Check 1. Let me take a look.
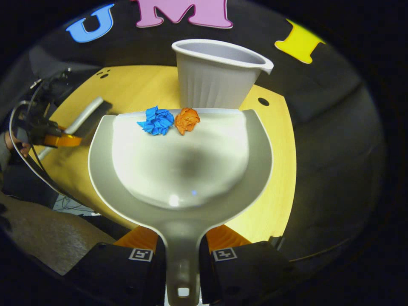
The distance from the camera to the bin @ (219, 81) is 23 cm.
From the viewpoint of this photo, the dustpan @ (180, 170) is 16 cm away.
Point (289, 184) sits 35 cm from the camera.
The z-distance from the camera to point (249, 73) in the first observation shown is 21 cm.
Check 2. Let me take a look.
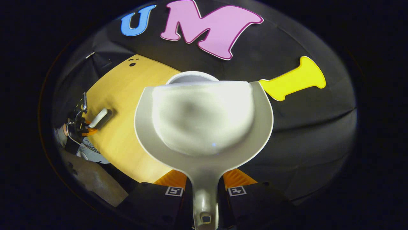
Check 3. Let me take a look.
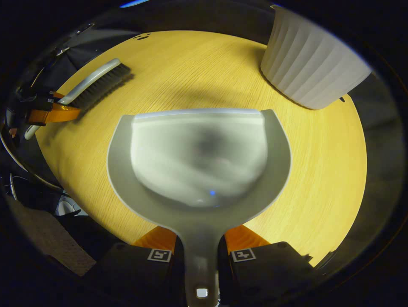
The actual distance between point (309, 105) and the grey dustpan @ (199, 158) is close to 26 cm.
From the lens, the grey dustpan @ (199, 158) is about 17 cm away.
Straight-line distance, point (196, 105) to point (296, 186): 24 cm.
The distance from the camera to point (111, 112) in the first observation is 41 cm.
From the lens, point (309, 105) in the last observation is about 20 cm away.
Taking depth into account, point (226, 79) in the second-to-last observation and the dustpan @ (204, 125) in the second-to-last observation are 39 cm apart.
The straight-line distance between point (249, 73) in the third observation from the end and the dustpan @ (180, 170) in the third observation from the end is 23 cm.
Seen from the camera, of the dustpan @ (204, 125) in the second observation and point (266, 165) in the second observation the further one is point (266, 165) in the second observation.
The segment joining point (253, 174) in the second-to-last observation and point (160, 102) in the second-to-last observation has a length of 88 cm.
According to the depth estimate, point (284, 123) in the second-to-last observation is 51 cm from the camera.
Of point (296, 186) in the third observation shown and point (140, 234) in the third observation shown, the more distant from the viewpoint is point (296, 186) in the third observation shown.
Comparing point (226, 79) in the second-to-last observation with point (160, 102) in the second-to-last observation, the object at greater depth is point (226, 79) in the second-to-last observation.
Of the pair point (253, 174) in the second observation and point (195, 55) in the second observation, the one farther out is point (253, 174) in the second observation.
